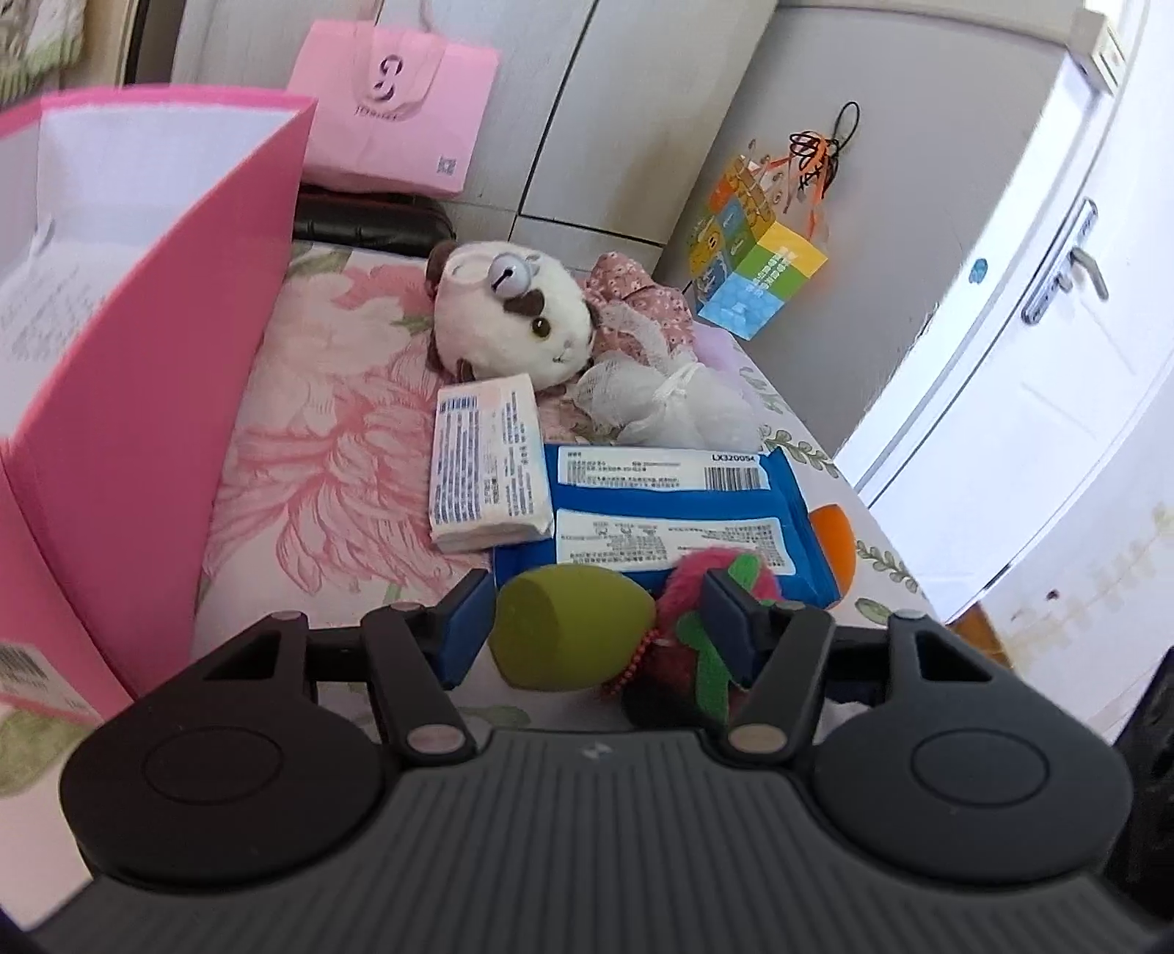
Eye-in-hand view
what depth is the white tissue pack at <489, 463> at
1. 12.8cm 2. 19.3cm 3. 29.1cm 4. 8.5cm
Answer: 2.
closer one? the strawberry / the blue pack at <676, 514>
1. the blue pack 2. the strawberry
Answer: 2.
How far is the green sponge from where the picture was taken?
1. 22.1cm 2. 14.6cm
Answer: 2.
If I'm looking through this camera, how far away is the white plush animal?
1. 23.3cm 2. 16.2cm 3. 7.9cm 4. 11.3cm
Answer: 1.
